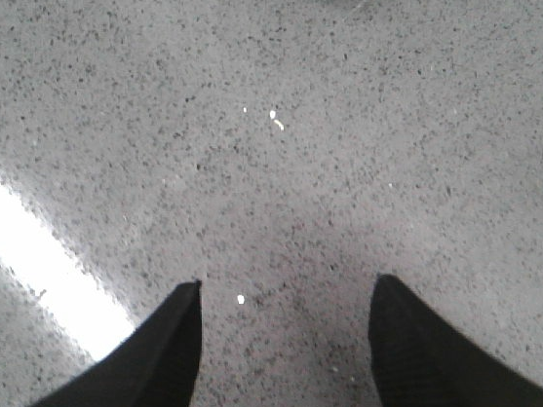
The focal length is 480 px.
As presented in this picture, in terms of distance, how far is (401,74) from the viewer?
12.14 inches

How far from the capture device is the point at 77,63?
283 mm

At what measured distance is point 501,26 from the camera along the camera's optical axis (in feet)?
1.067

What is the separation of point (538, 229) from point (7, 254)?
308 millimetres

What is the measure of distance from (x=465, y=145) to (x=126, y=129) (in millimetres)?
210

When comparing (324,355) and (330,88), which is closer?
(324,355)

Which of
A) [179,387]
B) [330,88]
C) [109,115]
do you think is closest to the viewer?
[179,387]

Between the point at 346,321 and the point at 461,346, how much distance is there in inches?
7.68

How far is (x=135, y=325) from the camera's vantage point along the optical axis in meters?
0.259

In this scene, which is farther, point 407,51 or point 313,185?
point 407,51

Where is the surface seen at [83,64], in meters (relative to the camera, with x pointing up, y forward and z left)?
(0.082, 0.284, 0.110)

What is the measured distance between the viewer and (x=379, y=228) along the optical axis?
0.935ft

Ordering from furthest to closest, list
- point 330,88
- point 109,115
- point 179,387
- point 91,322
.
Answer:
1. point 330,88
2. point 109,115
3. point 91,322
4. point 179,387

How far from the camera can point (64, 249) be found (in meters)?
0.263

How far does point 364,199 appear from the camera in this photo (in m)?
0.288

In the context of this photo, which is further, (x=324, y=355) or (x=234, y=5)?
(x=234, y=5)

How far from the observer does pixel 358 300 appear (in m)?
0.275

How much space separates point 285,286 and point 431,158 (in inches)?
4.85

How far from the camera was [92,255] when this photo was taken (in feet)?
0.864

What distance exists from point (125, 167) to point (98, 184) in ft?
0.055

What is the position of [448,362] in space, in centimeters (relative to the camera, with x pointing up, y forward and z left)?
(-2.5, 7.6, -2.8)

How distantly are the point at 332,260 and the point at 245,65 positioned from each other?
0.431 ft

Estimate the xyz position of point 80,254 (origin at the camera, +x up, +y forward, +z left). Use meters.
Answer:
(-0.027, 0.263, 0.102)
